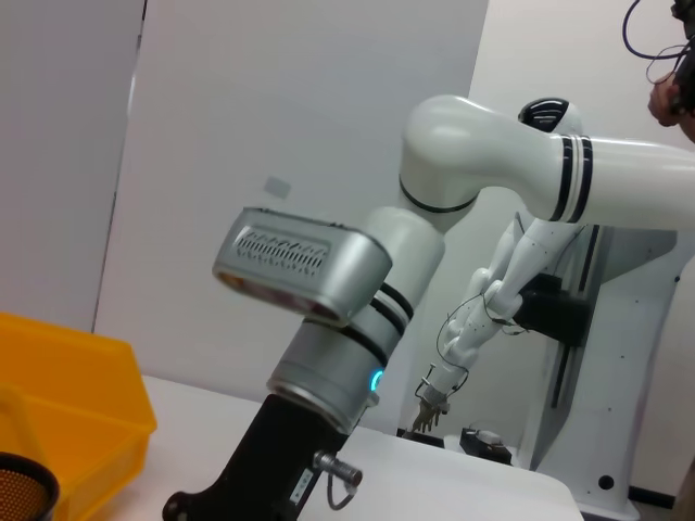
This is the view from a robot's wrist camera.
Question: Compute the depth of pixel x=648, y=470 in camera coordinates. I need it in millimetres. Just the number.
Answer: 2680

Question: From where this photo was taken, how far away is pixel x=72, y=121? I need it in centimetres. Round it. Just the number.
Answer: 71

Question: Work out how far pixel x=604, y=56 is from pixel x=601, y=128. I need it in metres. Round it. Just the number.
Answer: 0.26

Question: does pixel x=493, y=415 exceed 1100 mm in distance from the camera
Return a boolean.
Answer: True

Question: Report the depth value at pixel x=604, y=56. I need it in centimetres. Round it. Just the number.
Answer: 246

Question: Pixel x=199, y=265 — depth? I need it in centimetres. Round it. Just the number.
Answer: 82

